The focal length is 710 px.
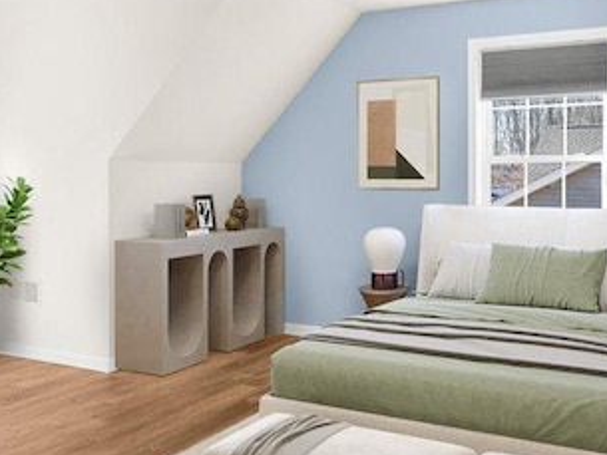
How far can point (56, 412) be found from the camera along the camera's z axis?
4.24 m

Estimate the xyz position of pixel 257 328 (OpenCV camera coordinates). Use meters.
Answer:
(-0.34, 0.79, 5.75)

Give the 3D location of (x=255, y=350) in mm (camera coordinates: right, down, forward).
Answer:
(-341, 917, 5501)

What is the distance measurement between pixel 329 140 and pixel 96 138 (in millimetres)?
1729

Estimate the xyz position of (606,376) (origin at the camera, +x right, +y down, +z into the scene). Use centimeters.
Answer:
(122, 60, 281)

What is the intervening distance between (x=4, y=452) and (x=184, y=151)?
247 centimetres

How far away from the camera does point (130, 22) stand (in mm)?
4748

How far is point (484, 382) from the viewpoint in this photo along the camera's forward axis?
289 centimetres

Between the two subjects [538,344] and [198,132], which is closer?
[538,344]

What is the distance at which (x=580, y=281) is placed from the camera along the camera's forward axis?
3.90 metres

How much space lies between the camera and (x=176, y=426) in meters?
3.96

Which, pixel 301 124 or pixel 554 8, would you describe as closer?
pixel 554 8

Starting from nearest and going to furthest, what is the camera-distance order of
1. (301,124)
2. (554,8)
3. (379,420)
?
(379,420) → (554,8) → (301,124)

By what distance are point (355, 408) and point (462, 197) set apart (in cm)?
231

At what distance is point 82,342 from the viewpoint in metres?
5.22

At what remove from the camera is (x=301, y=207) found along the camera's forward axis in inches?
229

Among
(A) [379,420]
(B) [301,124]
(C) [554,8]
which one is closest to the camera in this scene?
(A) [379,420]

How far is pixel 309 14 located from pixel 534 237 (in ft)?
7.27

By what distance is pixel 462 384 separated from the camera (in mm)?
2925

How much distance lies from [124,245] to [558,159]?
9.92ft

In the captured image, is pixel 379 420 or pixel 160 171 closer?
pixel 379 420

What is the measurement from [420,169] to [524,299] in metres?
1.53

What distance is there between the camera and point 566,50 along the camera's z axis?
4.65 metres
